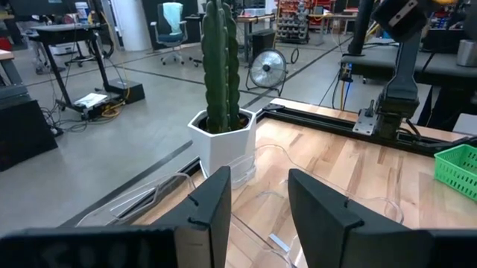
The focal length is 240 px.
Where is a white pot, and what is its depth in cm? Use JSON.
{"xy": [224, 149], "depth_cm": 46.9}
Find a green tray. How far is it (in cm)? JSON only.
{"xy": [449, 174], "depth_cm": 49.8}
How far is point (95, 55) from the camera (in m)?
3.067
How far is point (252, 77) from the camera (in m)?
3.479
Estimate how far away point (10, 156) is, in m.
2.037
